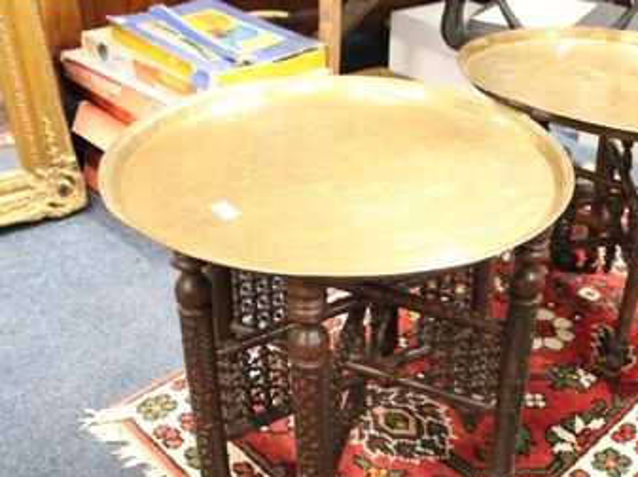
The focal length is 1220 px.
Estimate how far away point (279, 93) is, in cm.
164.4
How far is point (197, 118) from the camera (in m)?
1.583
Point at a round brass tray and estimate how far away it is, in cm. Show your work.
Location: (336, 176)
Endpoints: (101, 176), (570, 180)
Size in the image = √((570 − 101)² + (180 − 176)²) = 469 px
Actual size ≈ 58.0 cm
Distance from the camera = focal length × actual size ÷ size in the image = 1220 × 58.0 ÷ 469 = 150.9 cm
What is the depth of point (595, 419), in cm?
189.9
